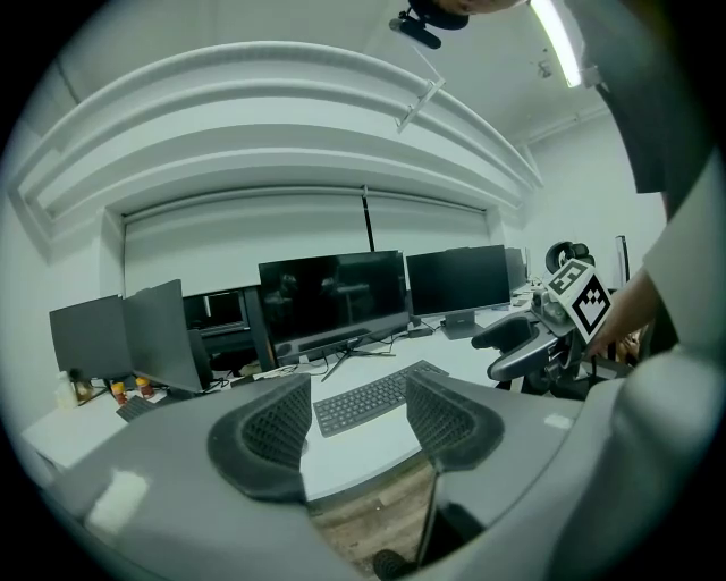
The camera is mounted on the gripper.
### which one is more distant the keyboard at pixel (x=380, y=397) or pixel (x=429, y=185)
pixel (x=429, y=185)

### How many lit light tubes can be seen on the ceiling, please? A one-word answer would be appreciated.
One

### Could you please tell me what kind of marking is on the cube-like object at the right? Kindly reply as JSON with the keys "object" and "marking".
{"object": "cube-like object", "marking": "blocky black and white squares"}

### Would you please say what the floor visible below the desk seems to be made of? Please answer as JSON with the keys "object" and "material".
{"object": "floor", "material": "wood or wood-look planks"}

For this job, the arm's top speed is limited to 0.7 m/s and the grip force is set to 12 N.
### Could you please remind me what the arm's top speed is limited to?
The arm's top speed is limited to 0.7 m/s.

